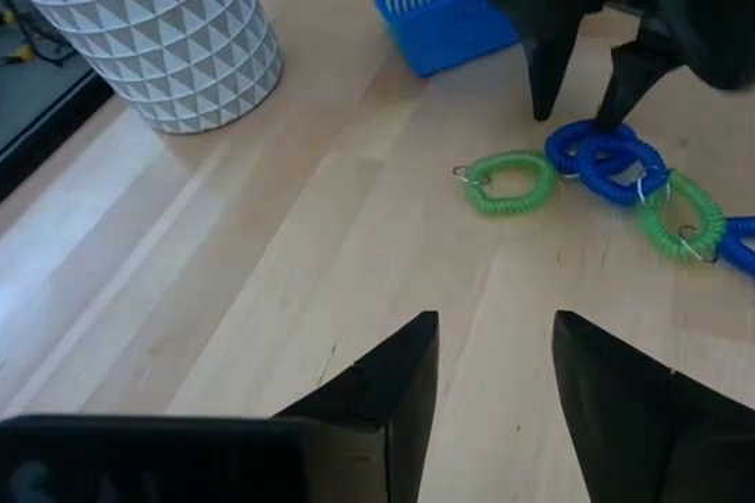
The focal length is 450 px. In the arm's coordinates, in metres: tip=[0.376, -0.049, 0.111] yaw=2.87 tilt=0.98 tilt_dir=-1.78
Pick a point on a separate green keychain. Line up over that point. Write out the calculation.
Separate green keychain: pixel (522, 159)
Where the gripper would land: (496, 449)
Offset right in the picture ≈ 0.028 m
Offset up in the picture ≈ 0.170 m
Picture right, in the arm's axes = (cos(yaw), sin(yaw)) = (cos(2.87), sin(2.87)) = (-0.963, 0.268)
Picture up, in the arm's axes = (-sin(yaw), cos(yaw)) = (-0.268, -0.963)
Move = offset right × picture right + offset up × picture up = 0.028 × (-0.963, 0.268) + 0.170 × (-0.268, -0.963) = (-0.073, -0.156) m
New position = tip + move = (0.376, -0.049) + (-0.073, -0.156) = (0.303, -0.205) m
Distance to move = √((-0.073)² + (-0.156)²) = 0.172 m
Lined up before the move (within 0.02 m)? 0.172 ≥ 0.02, so no
